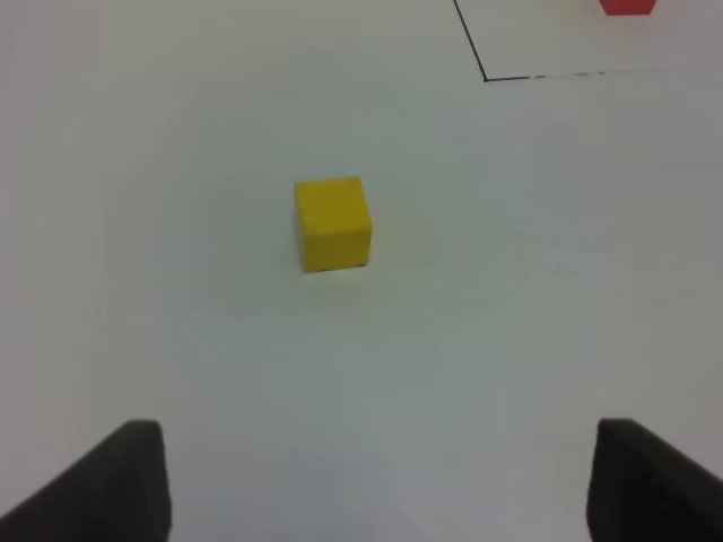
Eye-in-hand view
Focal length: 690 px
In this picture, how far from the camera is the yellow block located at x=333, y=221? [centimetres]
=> Around 38.5 centimetres.
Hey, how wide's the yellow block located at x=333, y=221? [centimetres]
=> 4.0 centimetres wide.
